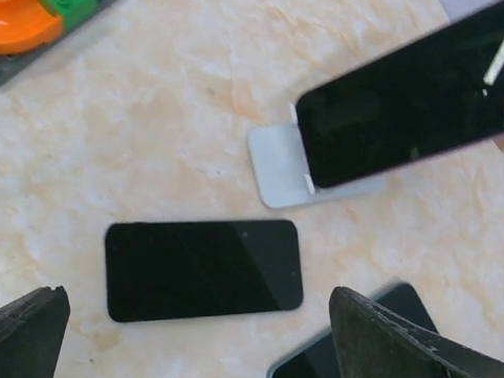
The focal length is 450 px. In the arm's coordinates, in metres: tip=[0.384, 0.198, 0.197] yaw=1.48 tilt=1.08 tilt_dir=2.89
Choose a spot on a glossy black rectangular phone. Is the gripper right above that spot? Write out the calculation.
Glossy black rectangular phone: at (305, 375)
Going straight down, the gripper lands at: (125, 309)
Error right in the image ~ 0.136 m
Error up in the image ~ -0.048 m
Image right, in the arm's axes = (cos(yaw), sin(yaw)) = (cos(1.48), sin(1.48)) = (0.091, 0.996)
Image up, in the arm's axes = (-sin(yaw), cos(yaw)) = (-0.996, 0.091)
Move = error right * image right + error up * image up = 0.136 * (0.091, 0.996) + (-0.048) * (-0.996, 0.091) = (0.060, 0.131) m
New position = tip + move = (0.384, 0.198) + (0.060, 0.131) = (0.444, 0.329) m
Length of the move = sqrt(0.060**2 + 0.131**2) = 0.144 m
Lined up (within 0.02 m)? 0.144 >= 0.02, so no
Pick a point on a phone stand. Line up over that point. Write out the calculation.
Phone stand: at (287, 190)
Going straight down, the gripper lands at: (125, 309)
Error right in the image ~ 0.122 m
Error up in the image ~ 0.093 m
Image right, in the arm's axes = (cos(yaw), sin(yaw)) = (cos(1.48), sin(1.48)) = (0.091, 0.996)
Image up, in the arm's axes = (-sin(yaw), cos(yaw)) = (-0.996, 0.091)
Move = error right * image right + error up * image up = 0.122 * (0.091, 0.996) + 0.093 * (-0.996, 0.091) = (-0.082, 0.130) m
New position = tip + move = (0.384, 0.198) + (-0.082, 0.130) = (0.302, 0.328) m
Length of the move = sqrt((-0.082)**2 + 0.130**2) = 0.154 m
Lined up before moving (within 0.02 m)? 0.154 >= 0.02, so no
